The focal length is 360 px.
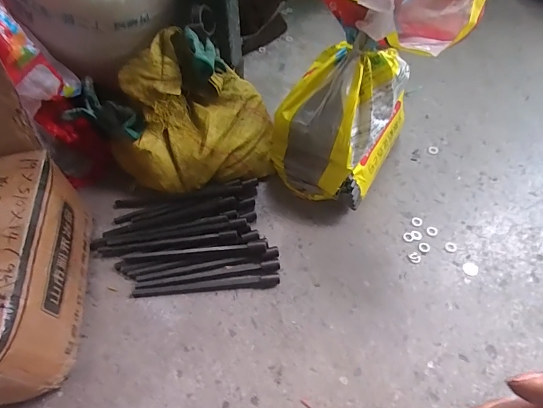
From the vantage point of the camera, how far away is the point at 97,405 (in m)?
0.487

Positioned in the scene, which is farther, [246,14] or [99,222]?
[246,14]

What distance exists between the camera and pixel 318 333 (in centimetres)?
54.4

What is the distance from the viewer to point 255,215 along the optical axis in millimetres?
641

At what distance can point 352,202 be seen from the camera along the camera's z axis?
61.0 centimetres

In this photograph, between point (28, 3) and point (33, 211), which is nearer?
point (33, 211)

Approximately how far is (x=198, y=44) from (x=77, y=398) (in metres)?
0.569

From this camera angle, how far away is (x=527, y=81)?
0.829 m

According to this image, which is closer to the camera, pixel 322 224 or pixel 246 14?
pixel 322 224

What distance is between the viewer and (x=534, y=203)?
2.194 feet

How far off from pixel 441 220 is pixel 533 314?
17.9cm

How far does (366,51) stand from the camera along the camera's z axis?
0.540 m

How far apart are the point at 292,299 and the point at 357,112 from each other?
11.94 inches

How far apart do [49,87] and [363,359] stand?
23.64 inches

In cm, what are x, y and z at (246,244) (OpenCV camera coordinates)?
(-4.2, 6.6, 59.3)

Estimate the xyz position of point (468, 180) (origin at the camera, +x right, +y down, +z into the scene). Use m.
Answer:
(0.350, -0.041, 0.692)

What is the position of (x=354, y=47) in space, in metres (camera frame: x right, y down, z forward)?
(0.118, -0.225, 0.539)

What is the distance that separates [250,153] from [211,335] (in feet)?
1.041

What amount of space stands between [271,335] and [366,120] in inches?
13.90

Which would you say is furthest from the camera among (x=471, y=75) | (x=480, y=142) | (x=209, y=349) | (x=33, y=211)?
(x=471, y=75)

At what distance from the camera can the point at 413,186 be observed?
26.95 inches

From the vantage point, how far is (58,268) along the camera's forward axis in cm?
45.3

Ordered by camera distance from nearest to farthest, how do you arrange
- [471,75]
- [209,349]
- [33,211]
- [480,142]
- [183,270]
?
1. [33,211]
2. [209,349]
3. [183,270]
4. [480,142]
5. [471,75]
